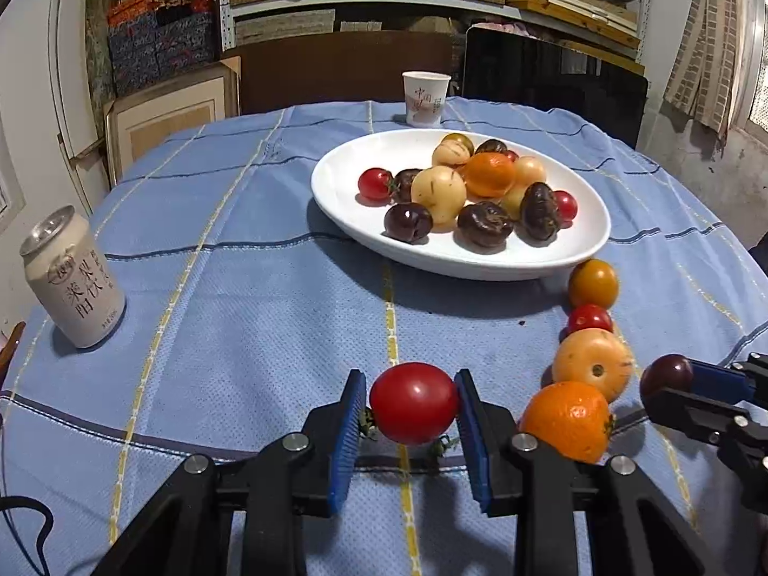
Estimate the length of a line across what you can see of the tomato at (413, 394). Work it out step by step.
True span ~ 2.9 cm
Edges: (402, 445), (421, 362)
Apparent span = sqrt((421 - 402)**2 + (445 - 362)**2) = 85 px
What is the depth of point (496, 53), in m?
0.98
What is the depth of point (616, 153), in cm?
47.0
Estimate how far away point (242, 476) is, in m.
0.07
